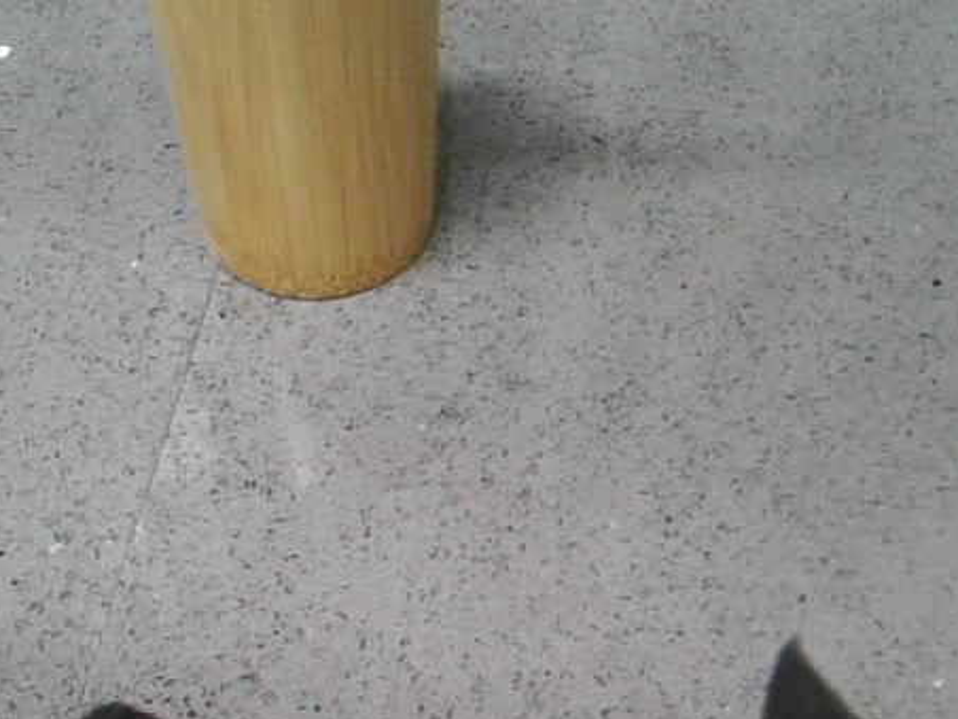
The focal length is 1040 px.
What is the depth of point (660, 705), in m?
0.271
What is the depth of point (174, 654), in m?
0.278
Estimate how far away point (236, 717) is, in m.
0.269
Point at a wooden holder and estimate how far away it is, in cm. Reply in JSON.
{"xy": [302, 96], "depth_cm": 27.4}
